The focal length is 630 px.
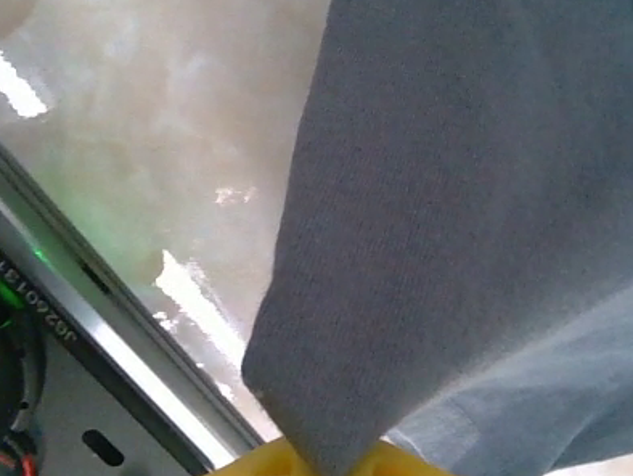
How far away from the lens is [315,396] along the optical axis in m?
0.092

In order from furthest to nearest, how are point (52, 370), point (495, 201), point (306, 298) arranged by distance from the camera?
1. point (52, 370)
2. point (495, 201)
3. point (306, 298)

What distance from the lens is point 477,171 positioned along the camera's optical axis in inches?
6.06

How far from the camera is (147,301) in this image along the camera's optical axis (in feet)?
0.622

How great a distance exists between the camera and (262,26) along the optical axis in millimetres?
167

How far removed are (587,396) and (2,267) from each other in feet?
0.609

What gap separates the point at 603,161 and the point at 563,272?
0.112 ft

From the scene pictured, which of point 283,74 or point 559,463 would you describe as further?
point 559,463

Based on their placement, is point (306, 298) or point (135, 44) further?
point (135, 44)

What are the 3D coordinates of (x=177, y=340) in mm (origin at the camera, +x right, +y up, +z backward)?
(-43, -31, -195)

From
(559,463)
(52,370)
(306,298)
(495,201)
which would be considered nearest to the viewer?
(306,298)

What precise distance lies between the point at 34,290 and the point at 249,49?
0.092 meters

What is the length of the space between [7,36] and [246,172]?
2.75 inches

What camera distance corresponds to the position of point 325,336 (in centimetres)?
9.8

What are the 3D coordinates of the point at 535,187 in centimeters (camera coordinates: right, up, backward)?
(5.8, 1.3, -16.5)

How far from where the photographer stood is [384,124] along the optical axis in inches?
5.51

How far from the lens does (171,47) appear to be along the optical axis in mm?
166

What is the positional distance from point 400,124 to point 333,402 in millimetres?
73

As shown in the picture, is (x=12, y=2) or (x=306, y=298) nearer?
(x=306, y=298)

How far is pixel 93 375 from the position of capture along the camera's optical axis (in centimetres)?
19.1

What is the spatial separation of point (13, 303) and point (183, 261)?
1.87 inches

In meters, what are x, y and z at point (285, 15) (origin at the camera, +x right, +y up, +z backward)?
(-0.008, 0.059, -0.167)

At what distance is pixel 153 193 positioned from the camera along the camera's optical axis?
17.9 cm
